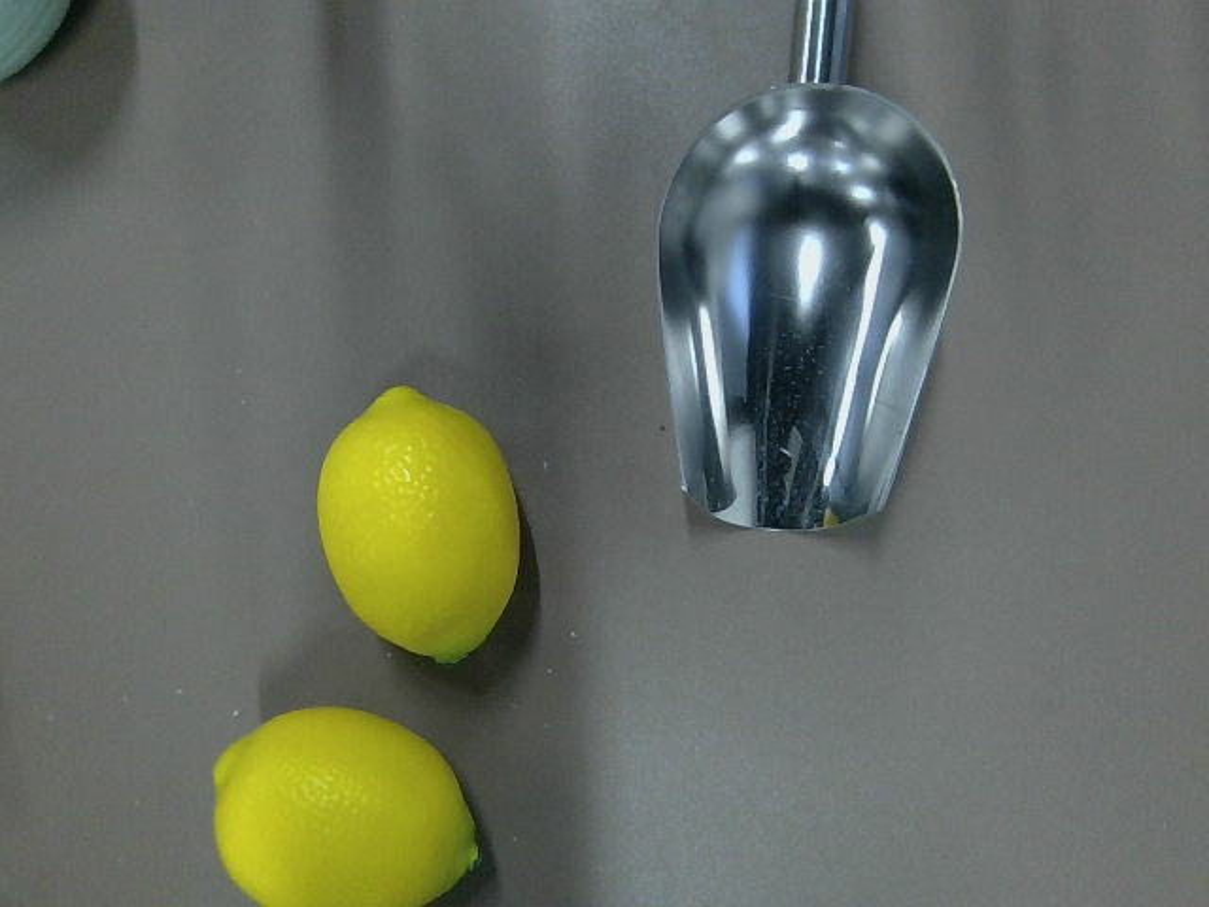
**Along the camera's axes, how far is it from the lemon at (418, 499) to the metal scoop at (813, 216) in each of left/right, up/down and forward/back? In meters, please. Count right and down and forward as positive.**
(0.125, -0.091, 0.010)

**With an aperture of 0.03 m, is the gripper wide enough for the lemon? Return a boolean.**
false

